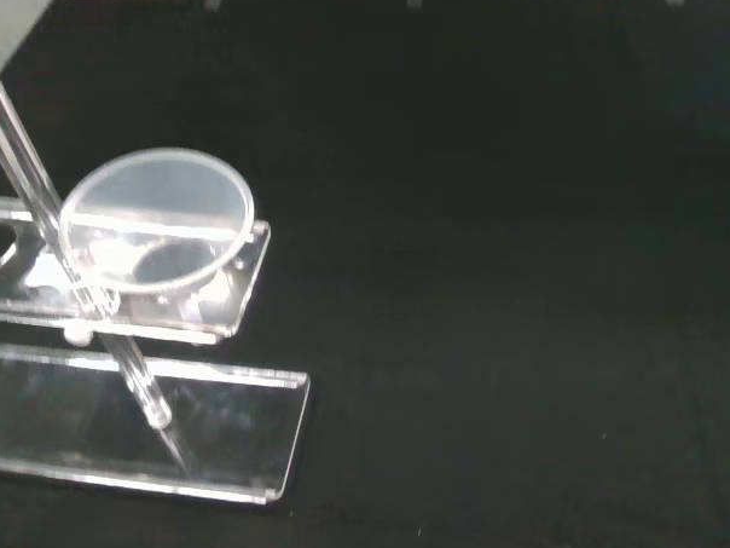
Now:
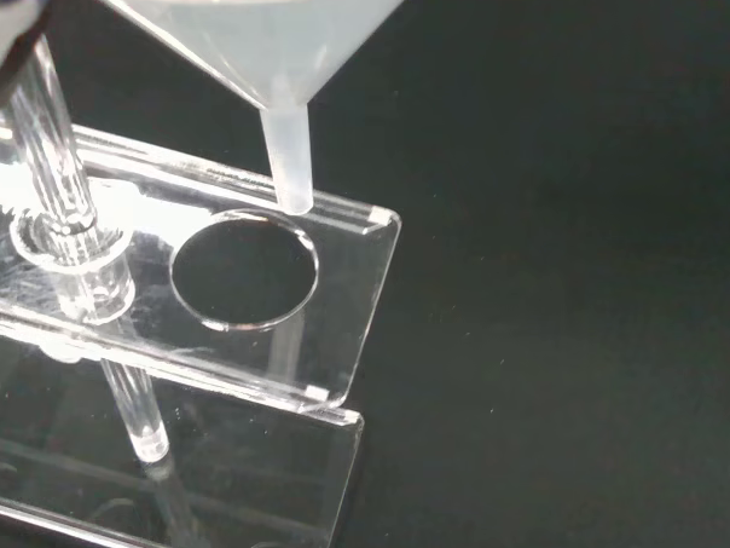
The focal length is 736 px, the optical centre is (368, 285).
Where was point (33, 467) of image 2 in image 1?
[78, 441]
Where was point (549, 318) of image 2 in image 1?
[448, 288]
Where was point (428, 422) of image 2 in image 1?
[359, 374]
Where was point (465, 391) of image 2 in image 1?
[386, 349]
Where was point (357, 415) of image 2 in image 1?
[305, 378]
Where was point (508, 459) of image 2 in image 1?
[418, 391]
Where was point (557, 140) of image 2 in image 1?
[454, 155]
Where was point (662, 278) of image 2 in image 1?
[536, 246]
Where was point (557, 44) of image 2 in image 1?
[453, 79]
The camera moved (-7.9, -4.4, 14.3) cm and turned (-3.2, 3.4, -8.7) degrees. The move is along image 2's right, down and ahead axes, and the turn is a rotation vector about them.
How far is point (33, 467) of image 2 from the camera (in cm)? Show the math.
In image 1: (78, 441)
Lens distortion: small
Corrected for the turn = (78, 441) rotated by (3.2, -3.4, 8.7) degrees = (11, 353)
Parallax in y = 353 − 467 = -114 px
Pixels from centre = 353 − 285 = 68 px
Depth = (focal length × move down − pixels from centre × move ahead) ÷ parallax = (736 × (-4.4) − 68 × 14.3) ÷ (-114) = (-3238.4 − 972.4) ÷ (-114) = -4210.8 ÷ (-114) = 36.9 cm
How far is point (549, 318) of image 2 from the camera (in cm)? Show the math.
In image 1: (448, 288)
Lens distortion: small
Corrected for the turn = (448, 288) rotated by (3.2, -3.4, 8.7) degrees = (406, 256)
Parallax in x = 406 − 549 = -143 px
Pixels from centre = 406 − 368 = 38 px
Depth = (focal length × move right − pixels from centre × move ahead) ÷ parallax = (736 × (-7.9) − 38 × 14.3) ÷ (-143) = (-5814.4 − 543.4) ÷ (-143) = -6357.8 ÷ (-143) = 44.5 cm
